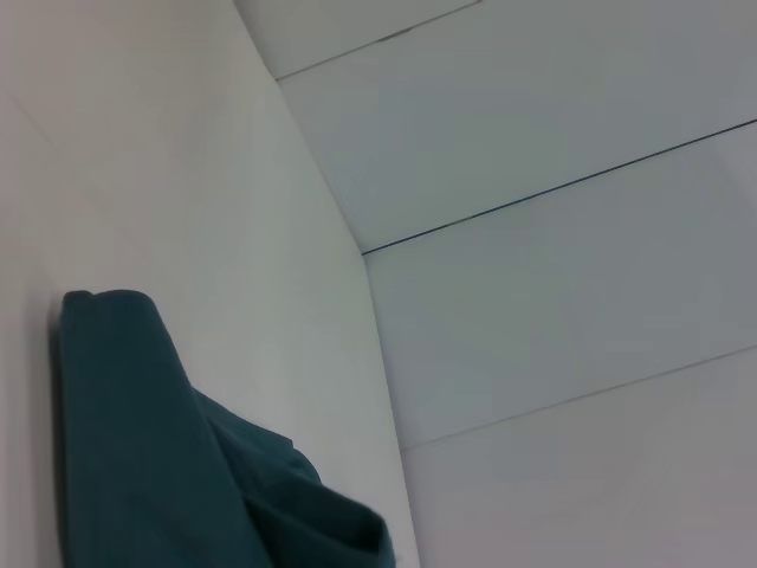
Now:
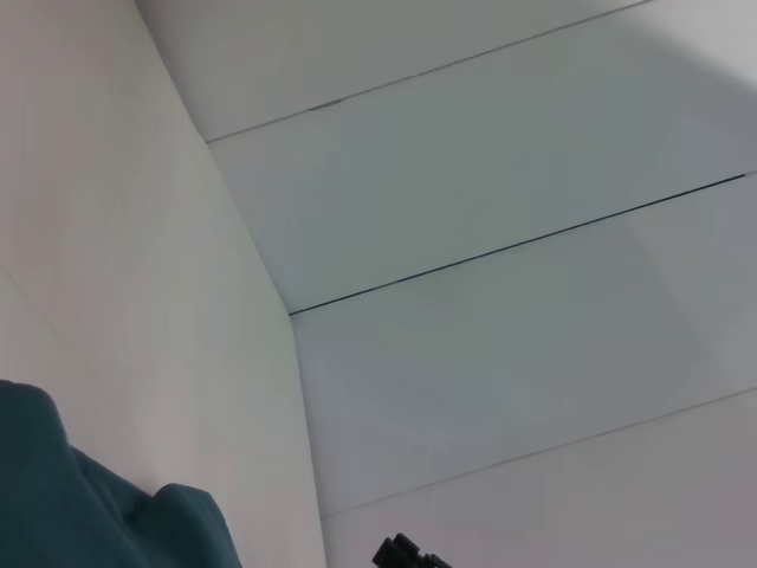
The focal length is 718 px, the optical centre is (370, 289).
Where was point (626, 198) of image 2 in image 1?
[712, 121]
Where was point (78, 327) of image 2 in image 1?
[174, 258]
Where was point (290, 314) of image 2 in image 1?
[363, 253]
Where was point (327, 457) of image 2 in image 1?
[403, 392]
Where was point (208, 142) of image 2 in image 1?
[278, 80]
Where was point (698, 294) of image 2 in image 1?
out of view
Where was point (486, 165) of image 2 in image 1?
[562, 91]
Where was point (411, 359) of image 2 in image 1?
[485, 295]
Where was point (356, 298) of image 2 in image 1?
[428, 236]
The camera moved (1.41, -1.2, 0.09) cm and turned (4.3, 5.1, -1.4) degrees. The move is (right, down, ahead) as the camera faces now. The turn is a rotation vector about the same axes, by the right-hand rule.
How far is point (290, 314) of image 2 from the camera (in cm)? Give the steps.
Same point in image 1: (363, 253)
Lens distortion: small
With the camera's turn undone = (363, 253) rotated by (-4.3, -5.1, 1.4) degrees = (299, 306)
Shift in x = 299 − 290 = 9 px, too small to triangulate
Estimated depth ≈ 126.7 cm
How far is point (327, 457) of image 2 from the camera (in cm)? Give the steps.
Same point in image 1: (403, 392)
Lens distortion: small
With the camera's turn undone = (403, 392) rotated by (-4.3, -5.1, 1.4) degrees = (336, 448)
Shift in x = 336 − 327 = 9 px, too small to triangulate
Estimated depth ≈ 108.8 cm
